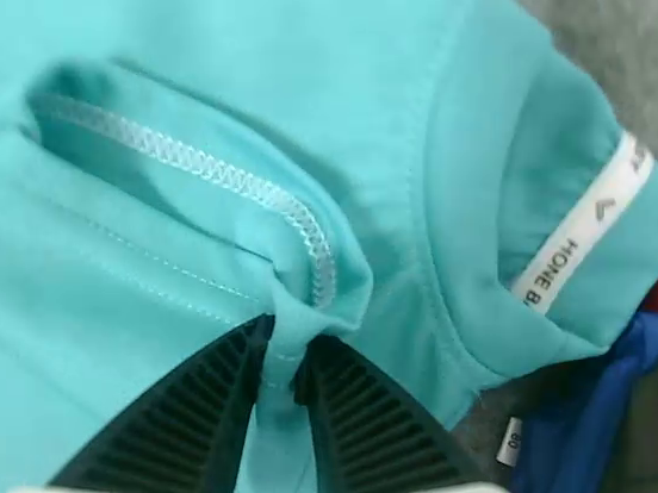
lens-to-collar seen at x=490, y=257 distance: 127mm
measured distance the collar seen at x=490, y=257 to point x=293, y=399: 57mm
depth to point x=32, y=267: 124mm
depth at point x=491, y=33: 125mm
viewer distance to point x=293, y=399: 125mm
point x=171, y=417 camera distance: 93mm
point x=69, y=212 camera range: 124mm
